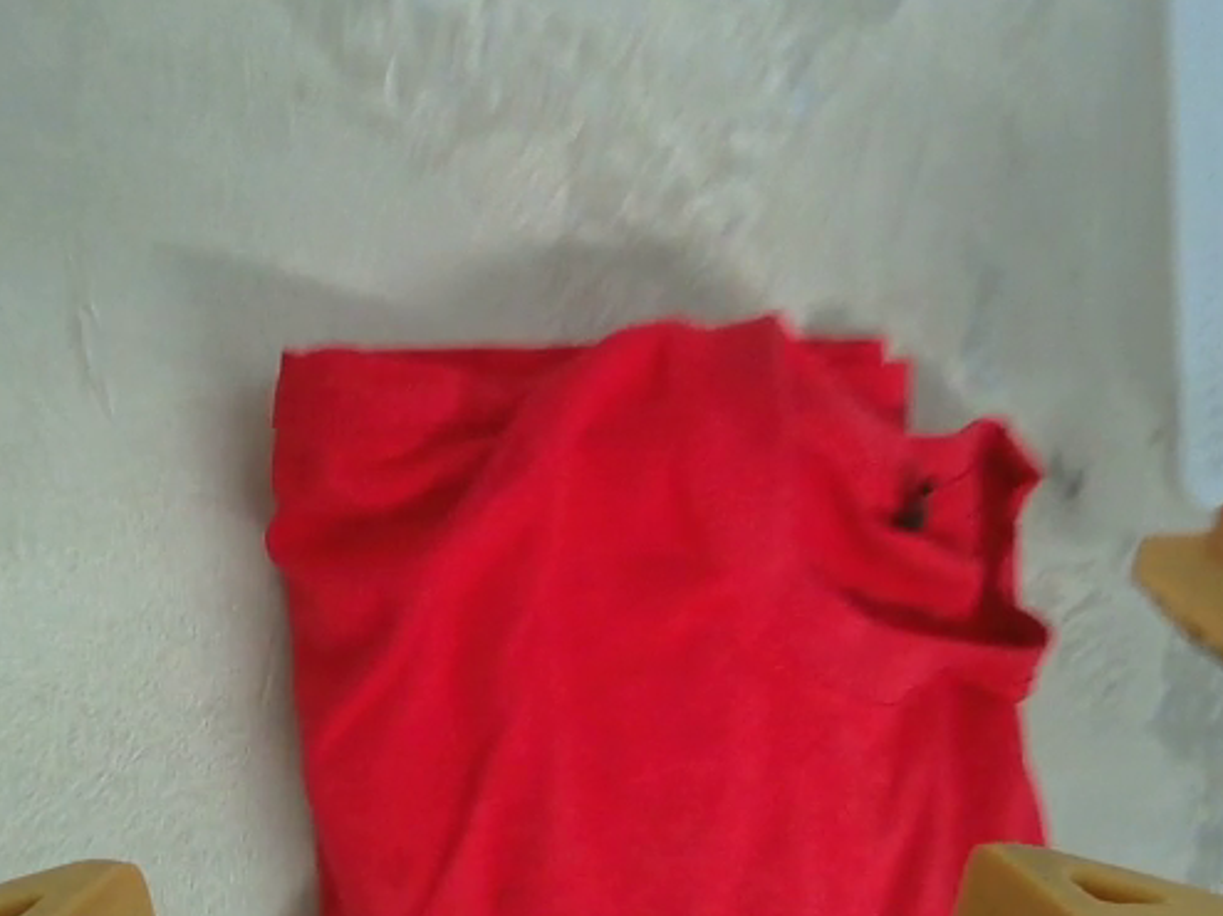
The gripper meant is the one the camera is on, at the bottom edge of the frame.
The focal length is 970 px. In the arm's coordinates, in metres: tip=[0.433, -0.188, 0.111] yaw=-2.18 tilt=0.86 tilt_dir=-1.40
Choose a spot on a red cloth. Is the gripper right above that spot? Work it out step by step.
Red cloth: pixel (664, 644)
Spot straight below the gripper: (200, 785)
Error right in the picture ≈ 0.083 m
Error up in the picture ≈ 0.025 m
Picture right, in the arm's axes = (cos(yaw), sin(yaw)) = (cos(-2.18), sin(-2.18)) = (-0.572, -0.820)
Picture up, in the arm's axes = (-sin(yaw), cos(yaw)) = (0.820, -0.572)
Move = error right × picture right + error up × picture up = 0.083 × (-0.572, -0.820) + 0.025 × (0.820, -0.572) = (-0.027, -0.082) m
New position = tip + move = (0.433, -0.188) + (-0.027, -0.082) = (0.406, -0.270) m
Distance to move = √((-0.027)² + (-0.082)²) = 0.086 m
Lined up (within 0.02 m)? 0.086 ≥ 0.02, so no
